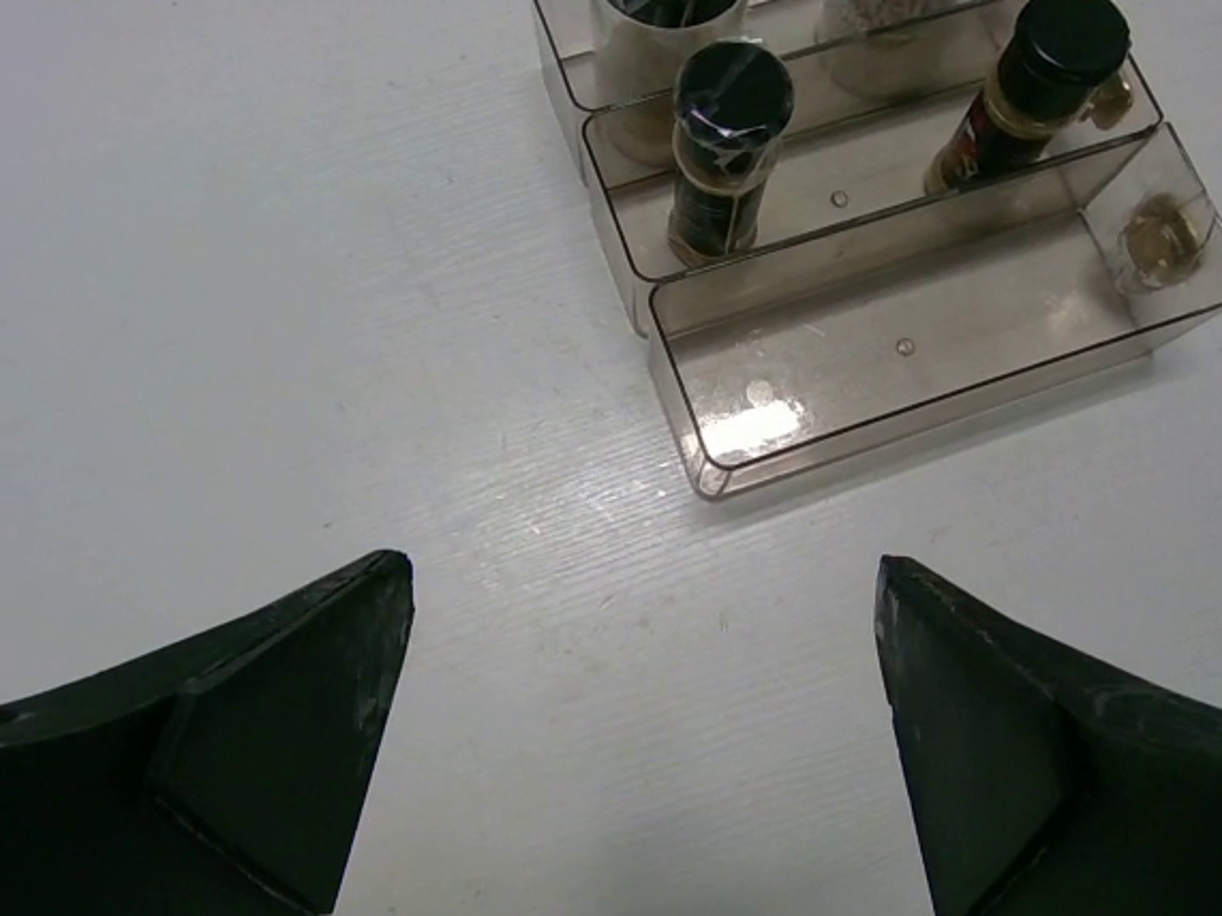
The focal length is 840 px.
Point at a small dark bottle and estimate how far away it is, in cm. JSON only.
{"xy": [1073, 41], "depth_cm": 29.6}
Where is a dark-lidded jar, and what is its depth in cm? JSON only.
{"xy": [658, 9], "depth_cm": 30.6}
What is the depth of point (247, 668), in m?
0.095
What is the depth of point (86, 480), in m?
0.356
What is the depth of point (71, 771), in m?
0.068
